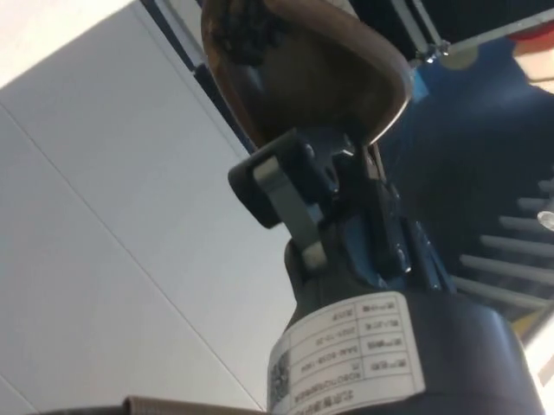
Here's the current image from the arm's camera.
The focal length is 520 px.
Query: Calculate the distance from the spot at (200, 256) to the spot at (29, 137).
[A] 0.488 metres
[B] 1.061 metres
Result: [A]
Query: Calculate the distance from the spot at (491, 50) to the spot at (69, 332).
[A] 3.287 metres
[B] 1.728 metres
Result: [A]
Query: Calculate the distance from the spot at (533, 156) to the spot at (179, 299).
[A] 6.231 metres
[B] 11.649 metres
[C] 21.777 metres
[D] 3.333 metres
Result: [D]
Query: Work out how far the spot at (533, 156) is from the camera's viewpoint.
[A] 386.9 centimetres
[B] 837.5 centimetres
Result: [A]
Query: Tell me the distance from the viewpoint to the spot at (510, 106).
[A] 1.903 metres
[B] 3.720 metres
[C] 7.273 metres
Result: [B]
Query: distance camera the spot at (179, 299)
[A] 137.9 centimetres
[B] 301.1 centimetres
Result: [A]
